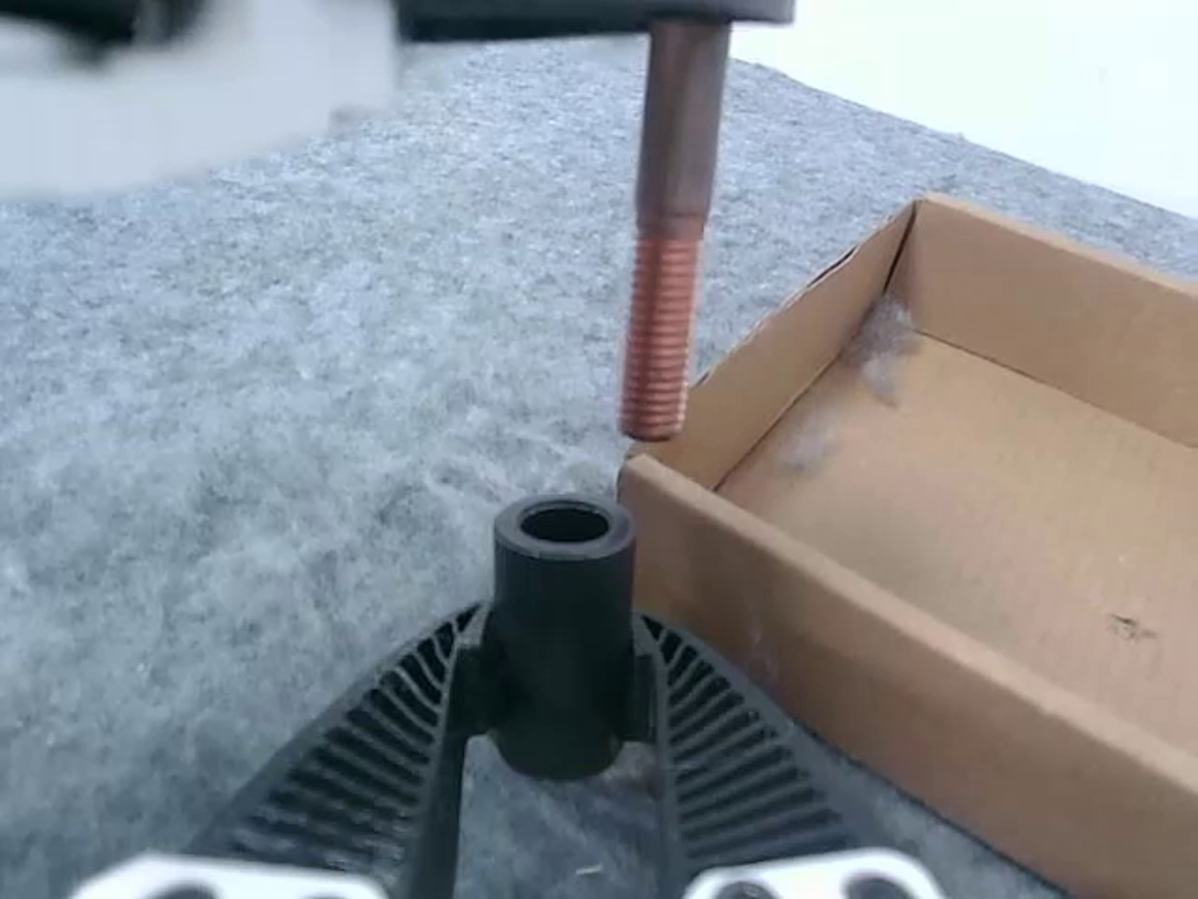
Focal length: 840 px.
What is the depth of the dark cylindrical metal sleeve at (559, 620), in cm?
11.7
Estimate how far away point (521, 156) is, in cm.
34.3
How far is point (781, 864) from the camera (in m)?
0.080
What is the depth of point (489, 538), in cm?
19.0
